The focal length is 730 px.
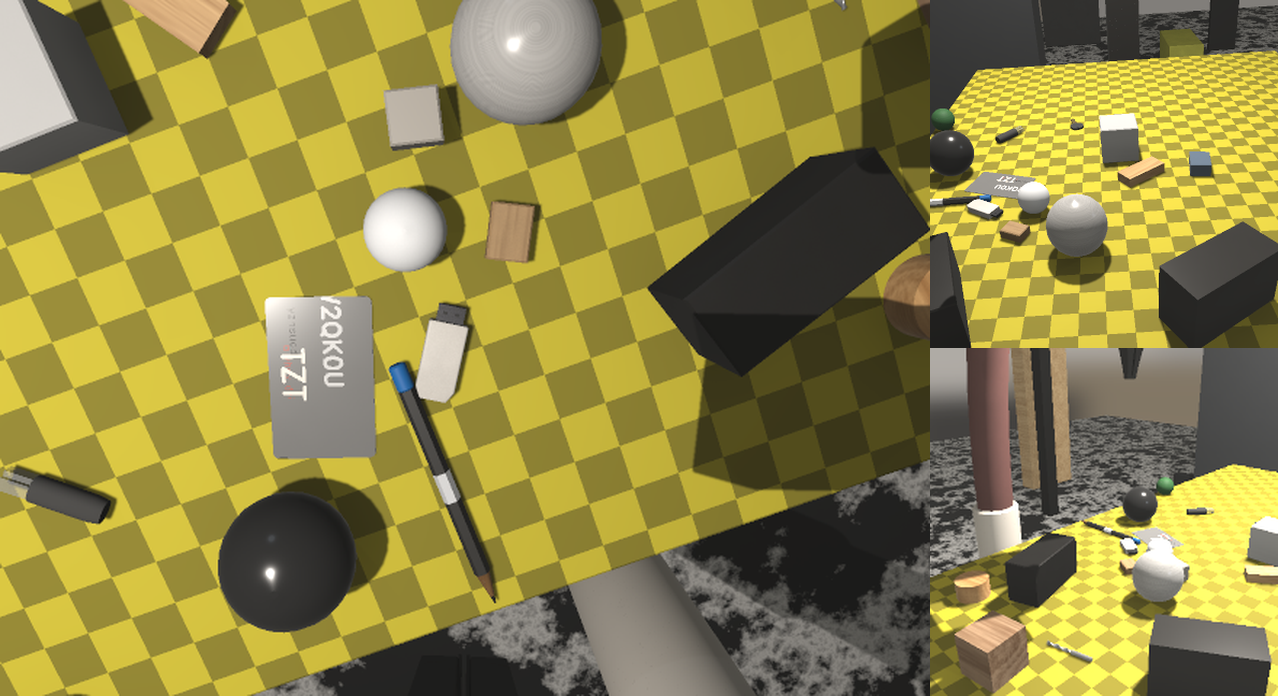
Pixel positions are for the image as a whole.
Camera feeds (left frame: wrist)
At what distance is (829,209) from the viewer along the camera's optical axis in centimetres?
31.8

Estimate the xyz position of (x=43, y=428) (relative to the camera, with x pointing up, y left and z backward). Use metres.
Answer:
(-0.042, 0.219, -0.377)

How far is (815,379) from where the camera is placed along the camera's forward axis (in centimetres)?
39.2

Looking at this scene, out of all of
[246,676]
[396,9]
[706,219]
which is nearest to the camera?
[396,9]

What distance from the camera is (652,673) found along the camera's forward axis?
0.474 metres

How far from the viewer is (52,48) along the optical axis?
0.996ft

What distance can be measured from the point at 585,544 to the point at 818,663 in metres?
1.004

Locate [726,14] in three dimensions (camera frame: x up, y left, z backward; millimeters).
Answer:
(162, -128, -356)

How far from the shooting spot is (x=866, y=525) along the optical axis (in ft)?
3.730

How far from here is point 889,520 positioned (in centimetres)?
113.7

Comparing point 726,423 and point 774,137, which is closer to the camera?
point 774,137

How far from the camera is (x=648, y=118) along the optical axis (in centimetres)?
36.3

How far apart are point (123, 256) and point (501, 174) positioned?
19.3 centimetres

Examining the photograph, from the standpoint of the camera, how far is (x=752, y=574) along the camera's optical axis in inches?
44.99

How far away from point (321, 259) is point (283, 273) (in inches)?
0.83

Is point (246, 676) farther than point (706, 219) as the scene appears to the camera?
Yes

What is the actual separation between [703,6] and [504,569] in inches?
12.10
